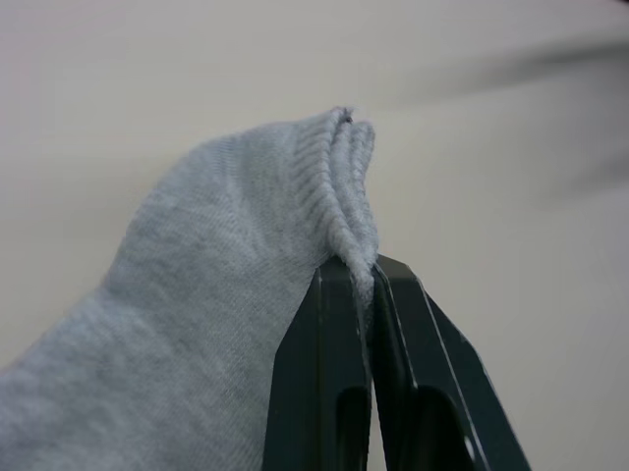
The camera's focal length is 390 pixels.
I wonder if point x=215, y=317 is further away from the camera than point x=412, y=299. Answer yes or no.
Yes.
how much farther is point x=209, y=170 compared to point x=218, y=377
25 mm.
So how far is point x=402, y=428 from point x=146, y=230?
81 mm.
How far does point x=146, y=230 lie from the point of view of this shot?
106 mm.
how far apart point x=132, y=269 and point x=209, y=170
35 mm.
